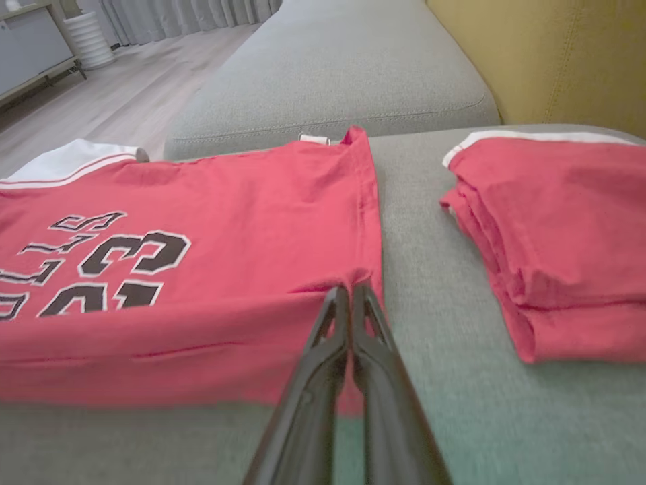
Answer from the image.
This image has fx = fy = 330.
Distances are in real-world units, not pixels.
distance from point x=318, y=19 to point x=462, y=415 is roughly 99 centimeters
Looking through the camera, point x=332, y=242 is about 21 centimeters away.
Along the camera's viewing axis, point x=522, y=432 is 13 centimeters out.
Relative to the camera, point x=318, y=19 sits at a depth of 88 centimeters.
